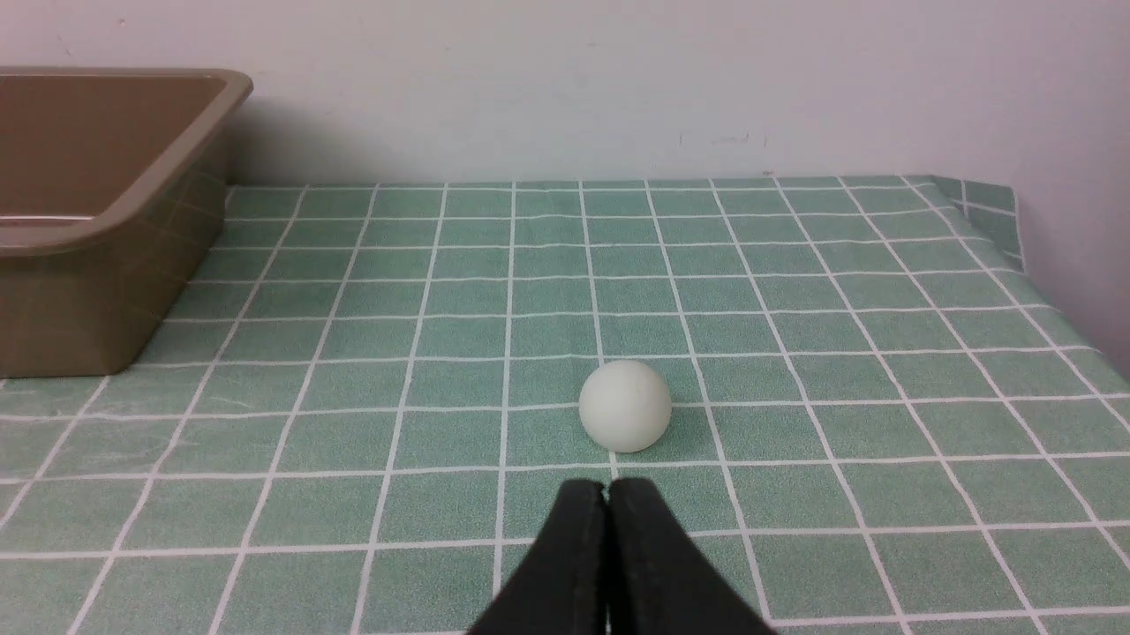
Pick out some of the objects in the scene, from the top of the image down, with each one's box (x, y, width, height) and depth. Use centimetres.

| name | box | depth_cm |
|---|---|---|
| brown bin | [0, 68, 252, 309] | 51.7 |
| white ball | [579, 360, 93, 92] | 33.9 |

